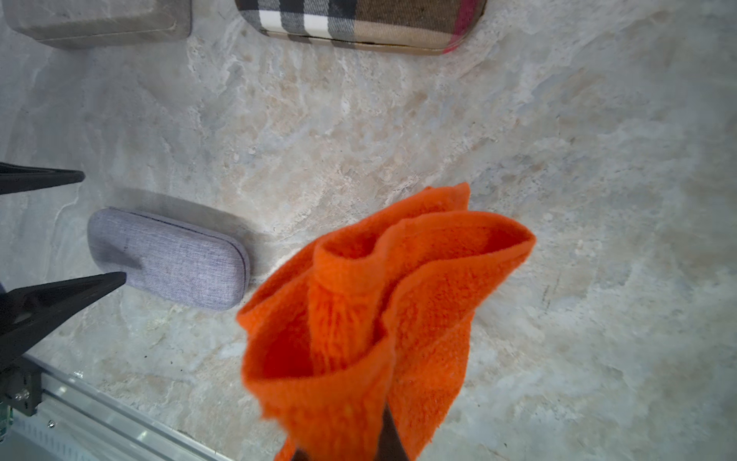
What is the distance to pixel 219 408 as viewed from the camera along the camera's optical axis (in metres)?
0.273

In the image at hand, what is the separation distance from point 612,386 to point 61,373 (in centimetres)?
57.9

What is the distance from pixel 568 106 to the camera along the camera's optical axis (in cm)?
16.3

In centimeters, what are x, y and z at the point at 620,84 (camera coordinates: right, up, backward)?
(16.2, 8.2, -15.5)

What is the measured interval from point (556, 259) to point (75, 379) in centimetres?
53.4

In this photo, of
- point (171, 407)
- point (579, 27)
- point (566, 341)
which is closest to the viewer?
point (579, 27)

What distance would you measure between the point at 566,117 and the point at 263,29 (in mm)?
209

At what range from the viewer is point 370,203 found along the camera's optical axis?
0.659ft

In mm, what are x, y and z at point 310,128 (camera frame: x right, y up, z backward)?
(-33, 75, -203)

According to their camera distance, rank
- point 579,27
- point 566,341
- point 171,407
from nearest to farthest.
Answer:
point 579,27
point 566,341
point 171,407

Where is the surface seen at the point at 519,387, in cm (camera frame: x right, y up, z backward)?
(12.7, -11.1, -19.6)

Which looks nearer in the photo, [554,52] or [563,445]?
[554,52]

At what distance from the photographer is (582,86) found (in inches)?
6.28

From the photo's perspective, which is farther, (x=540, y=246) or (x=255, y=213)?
(x=255, y=213)

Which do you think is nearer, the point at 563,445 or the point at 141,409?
the point at 563,445

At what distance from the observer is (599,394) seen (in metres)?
0.184

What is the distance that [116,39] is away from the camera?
0.220 meters

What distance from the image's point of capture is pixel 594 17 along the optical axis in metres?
0.153

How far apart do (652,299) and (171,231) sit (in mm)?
350

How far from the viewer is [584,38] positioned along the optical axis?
15.6cm

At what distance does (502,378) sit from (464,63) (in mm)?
216

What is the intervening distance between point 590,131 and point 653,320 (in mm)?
123

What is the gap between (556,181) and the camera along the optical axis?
0.170m
